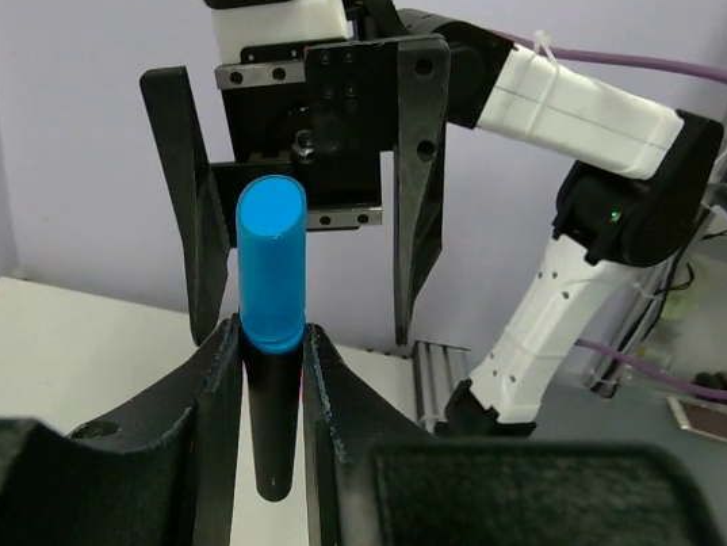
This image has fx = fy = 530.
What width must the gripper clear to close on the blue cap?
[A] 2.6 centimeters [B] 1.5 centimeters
[B] 1.5 centimeters

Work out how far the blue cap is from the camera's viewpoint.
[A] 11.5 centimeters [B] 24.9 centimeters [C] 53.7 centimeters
[A] 11.5 centimeters

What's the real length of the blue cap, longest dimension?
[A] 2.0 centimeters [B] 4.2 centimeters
[B] 4.2 centimeters

